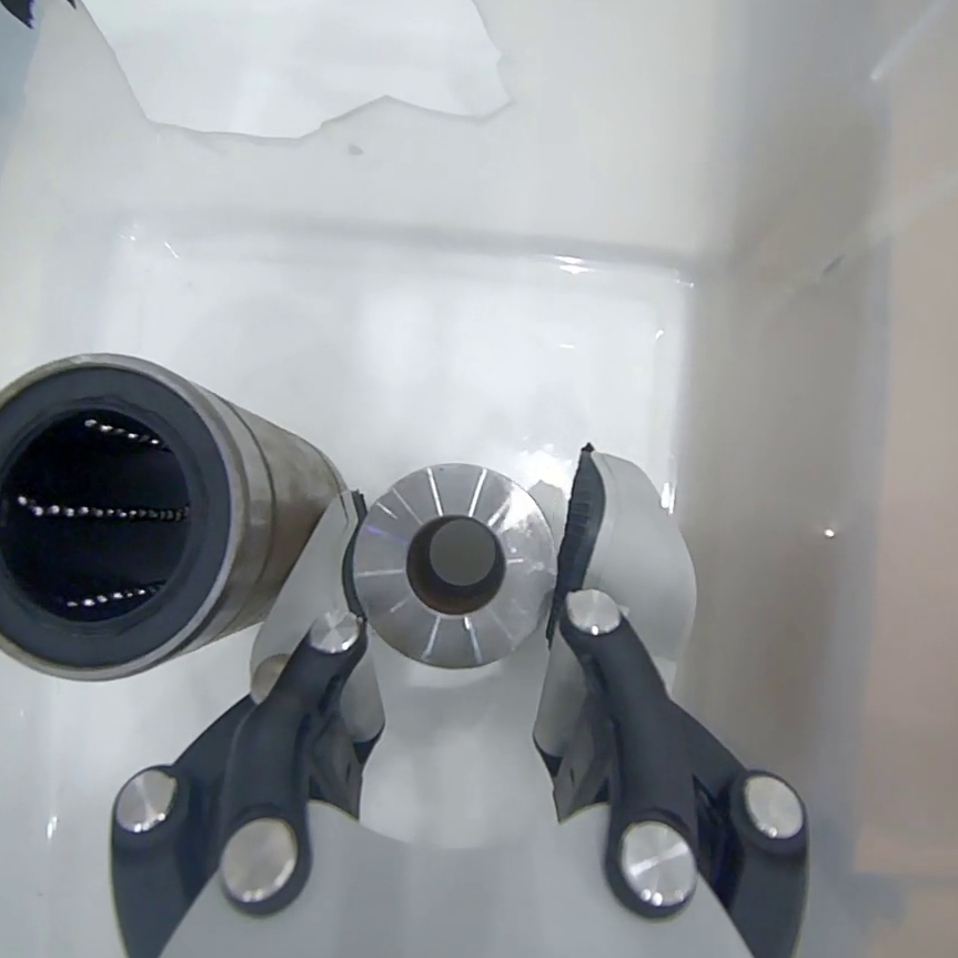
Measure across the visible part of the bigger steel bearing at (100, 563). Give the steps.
Actual size ≈ 5.0 cm
Endpoints: (45, 671), (193, 384)
Apparent size = √((193 - 45)² + (671 - 384)²) = 323 px
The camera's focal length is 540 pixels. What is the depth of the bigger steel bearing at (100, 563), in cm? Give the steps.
Distance from the camera = focal length · actual size / apparent size = 540 · 5.0 / 323 = 8.4 cm
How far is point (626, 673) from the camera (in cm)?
8.0
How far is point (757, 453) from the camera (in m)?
0.120
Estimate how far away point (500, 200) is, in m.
0.136
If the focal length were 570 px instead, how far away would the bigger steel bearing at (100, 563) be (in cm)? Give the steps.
Distance from the camera = focal length · actual size / apparent size = 570 · 5.0 / 323 = 8.8 cm
